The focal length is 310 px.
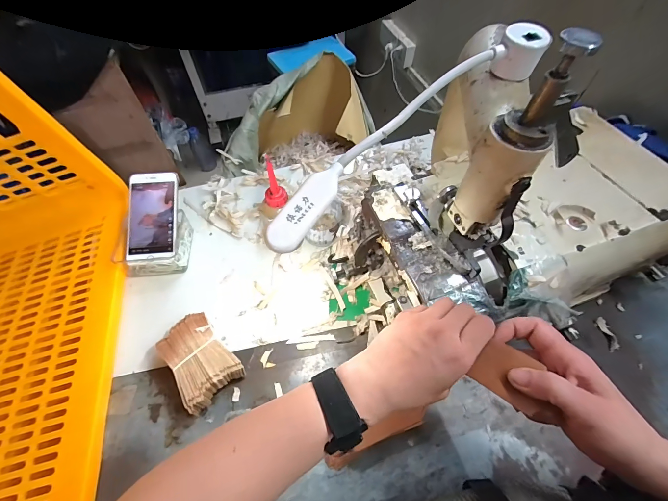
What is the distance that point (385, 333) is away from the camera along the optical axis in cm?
27.4

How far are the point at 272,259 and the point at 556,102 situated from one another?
1.373ft

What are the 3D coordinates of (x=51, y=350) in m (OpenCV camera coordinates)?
(-0.398, 0.141, 0.434)

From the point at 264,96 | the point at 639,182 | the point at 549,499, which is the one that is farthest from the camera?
the point at 264,96

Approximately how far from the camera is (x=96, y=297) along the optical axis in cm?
46.4

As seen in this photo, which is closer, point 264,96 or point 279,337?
point 279,337

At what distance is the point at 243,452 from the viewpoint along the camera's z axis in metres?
0.217

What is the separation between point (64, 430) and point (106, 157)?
1454 mm

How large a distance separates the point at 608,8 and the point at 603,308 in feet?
2.033

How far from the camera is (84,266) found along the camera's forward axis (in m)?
0.509

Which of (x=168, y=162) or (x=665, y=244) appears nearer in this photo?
(x=665, y=244)

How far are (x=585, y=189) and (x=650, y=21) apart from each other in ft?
1.475

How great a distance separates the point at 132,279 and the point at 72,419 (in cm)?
20.0

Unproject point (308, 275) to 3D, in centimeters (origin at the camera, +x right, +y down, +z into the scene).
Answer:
(-4.2, 4.2, 50.8)

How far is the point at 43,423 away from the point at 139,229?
10.93 inches

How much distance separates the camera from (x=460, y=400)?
1.358 feet

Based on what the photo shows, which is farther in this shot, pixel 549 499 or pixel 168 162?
pixel 168 162

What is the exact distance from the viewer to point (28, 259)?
525 mm

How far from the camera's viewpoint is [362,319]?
0.465 m

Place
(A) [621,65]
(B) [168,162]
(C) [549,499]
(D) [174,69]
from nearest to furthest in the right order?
(C) [549,499]
(A) [621,65]
(B) [168,162]
(D) [174,69]

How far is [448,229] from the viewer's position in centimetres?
36.9

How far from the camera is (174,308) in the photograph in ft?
1.600

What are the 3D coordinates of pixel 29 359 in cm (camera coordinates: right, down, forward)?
(-42.6, 15.3, 43.1)
